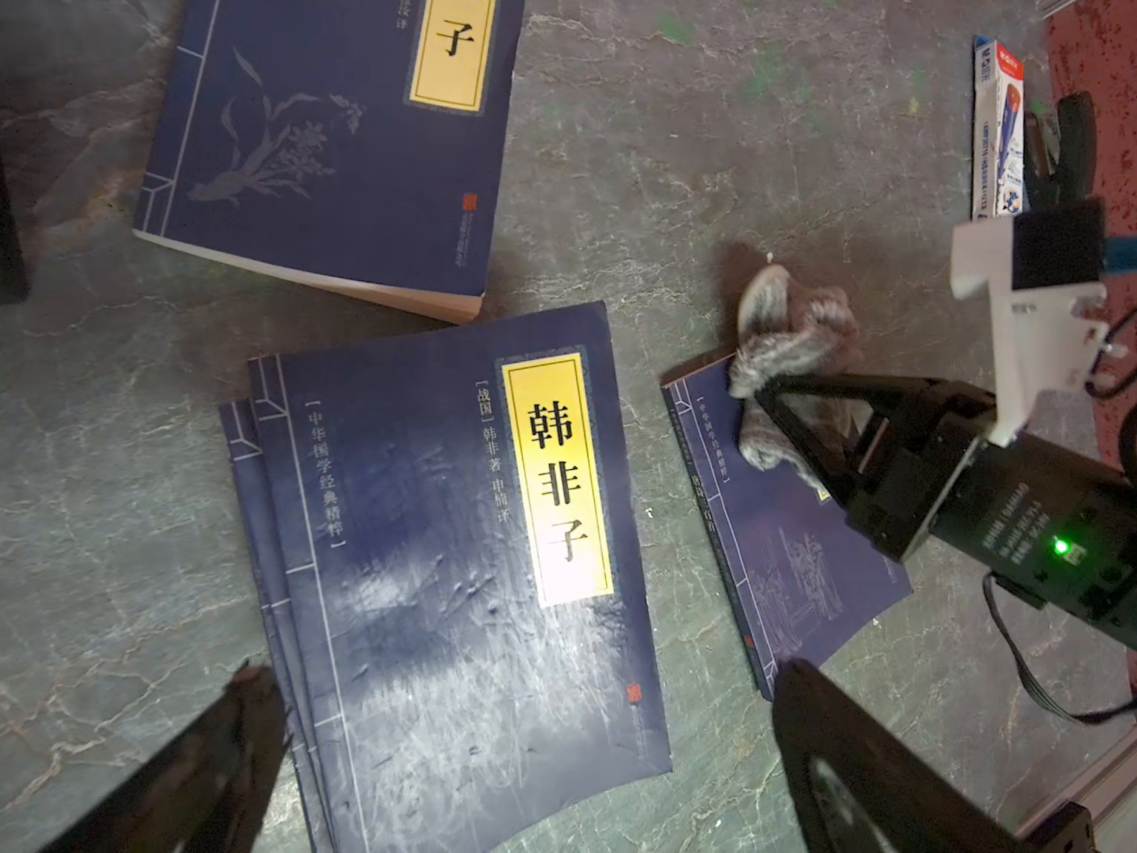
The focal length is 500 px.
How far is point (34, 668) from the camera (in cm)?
16.8
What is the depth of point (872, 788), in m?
0.07
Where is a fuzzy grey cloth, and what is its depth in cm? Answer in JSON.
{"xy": [798, 332], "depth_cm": 27.1}
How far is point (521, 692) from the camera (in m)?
0.18
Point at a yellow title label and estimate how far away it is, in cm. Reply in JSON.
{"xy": [458, 21], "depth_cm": 22.3}
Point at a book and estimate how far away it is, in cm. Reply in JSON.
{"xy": [329, 147], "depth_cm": 20.6}
